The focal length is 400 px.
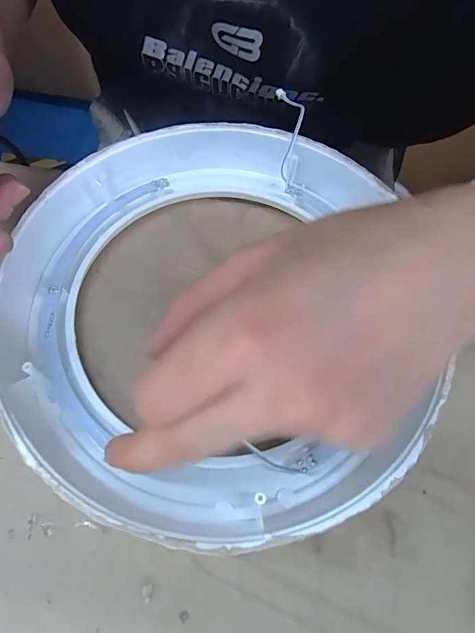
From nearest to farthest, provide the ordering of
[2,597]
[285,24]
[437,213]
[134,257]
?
1. [437,213]
2. [2,597]
3. [134,257]
4. [285,24]

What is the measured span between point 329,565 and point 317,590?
11mm

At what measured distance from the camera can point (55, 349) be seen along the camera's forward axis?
0.193 m

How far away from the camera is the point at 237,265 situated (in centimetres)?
15.0

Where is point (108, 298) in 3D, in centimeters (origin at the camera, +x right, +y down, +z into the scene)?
(-7.2, -1.1, 21.6)

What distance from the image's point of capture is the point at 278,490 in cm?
18.2

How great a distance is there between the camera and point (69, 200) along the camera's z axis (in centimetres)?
21.9

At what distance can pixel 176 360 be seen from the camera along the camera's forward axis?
0.124 m

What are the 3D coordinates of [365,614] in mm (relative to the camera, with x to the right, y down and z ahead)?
(50, 118, 168)

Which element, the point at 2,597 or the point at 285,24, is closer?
the point at 2,597

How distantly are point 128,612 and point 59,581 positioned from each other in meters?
0.031

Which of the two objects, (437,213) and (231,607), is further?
(231,607)

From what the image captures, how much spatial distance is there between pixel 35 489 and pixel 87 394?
0.149ft

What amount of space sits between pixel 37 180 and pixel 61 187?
0.056 meters

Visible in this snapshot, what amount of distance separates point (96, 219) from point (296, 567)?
199 mm

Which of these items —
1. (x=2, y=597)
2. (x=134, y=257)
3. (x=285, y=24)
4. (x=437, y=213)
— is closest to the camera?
(x=437, y=213)

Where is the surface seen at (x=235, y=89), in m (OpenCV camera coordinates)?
(-0.002, -0.185, 0.313)

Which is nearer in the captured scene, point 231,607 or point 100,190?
point 231,607

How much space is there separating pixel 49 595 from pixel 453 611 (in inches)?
6.40

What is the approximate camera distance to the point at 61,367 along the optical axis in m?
0.191

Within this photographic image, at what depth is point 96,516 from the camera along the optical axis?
147mm

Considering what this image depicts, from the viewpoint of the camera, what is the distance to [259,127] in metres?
0.235

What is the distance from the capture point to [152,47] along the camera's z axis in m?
0.296
